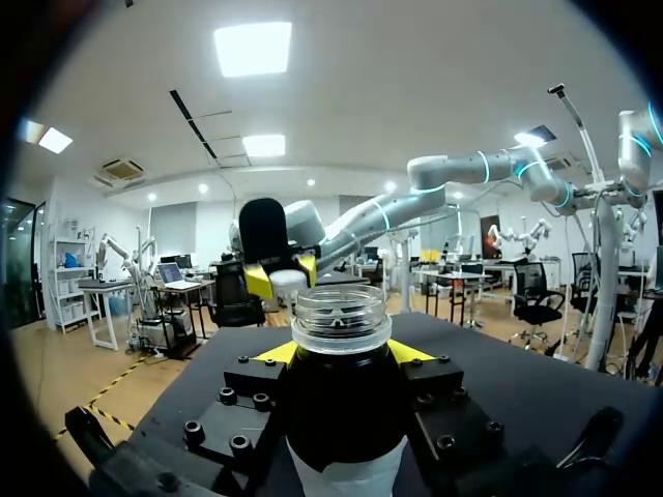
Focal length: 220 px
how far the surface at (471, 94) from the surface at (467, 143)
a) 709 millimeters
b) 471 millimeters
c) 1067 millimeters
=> c
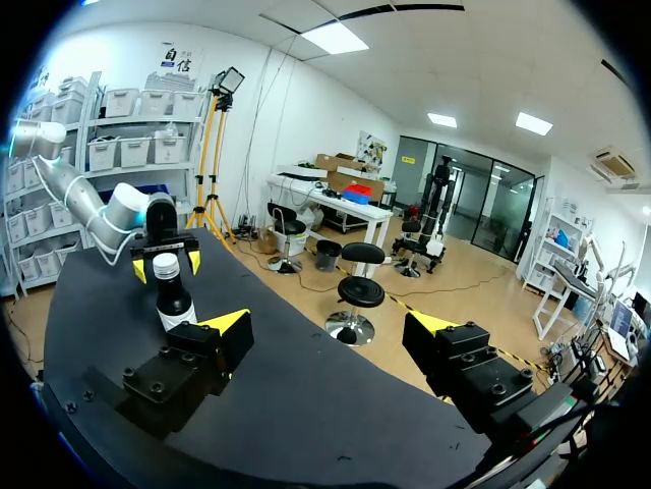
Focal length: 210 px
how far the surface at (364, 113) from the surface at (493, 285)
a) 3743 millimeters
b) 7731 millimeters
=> a
